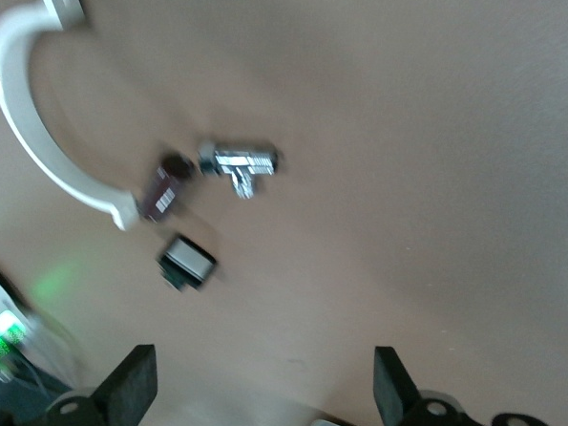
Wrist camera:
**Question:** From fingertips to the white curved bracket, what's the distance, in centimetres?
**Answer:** 29.1 cm

